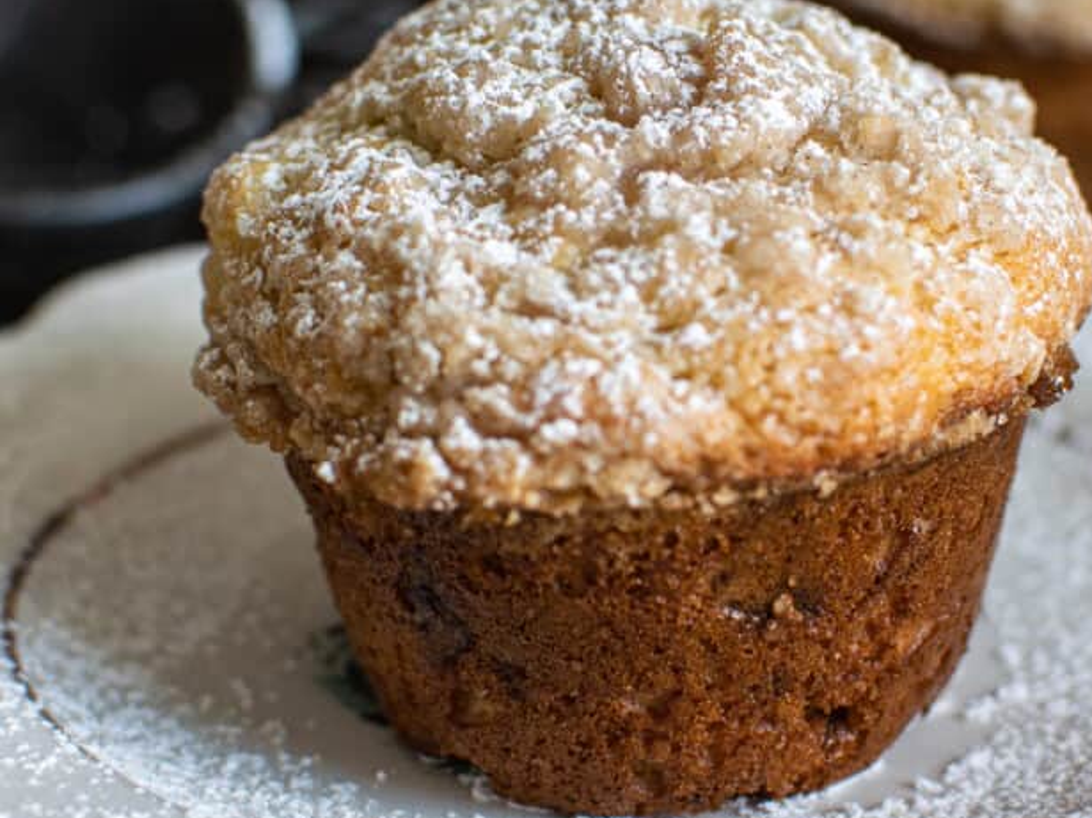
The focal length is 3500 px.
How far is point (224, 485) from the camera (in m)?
0.395
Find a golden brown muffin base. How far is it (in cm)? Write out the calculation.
Pixel: (672, 630)
Edge pixels: (359, 660), (977, 600)
Apparent size = sqrt((977 - 359)^2 + (660 - 600)^2) = 621 px
Real size ≈ 6.1 cm
Distance = focal length * real size / apparent size = 3500 * 6.1 / 621 = 34.4 cm
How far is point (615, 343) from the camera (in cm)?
31.7
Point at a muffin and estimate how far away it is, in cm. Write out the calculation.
Pixel: (645, 375)
Edge pixels: (405, 20), (895, 731)
Apparent size = sqrt((895 - 405)^2 + (731 - 20)^2) = 863 px
Real size ≈ 8.3 cm
Distance = focal length * real size / apparent size = 3500 * 8.3 / 863 = 33.7 cm
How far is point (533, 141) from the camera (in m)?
0.335
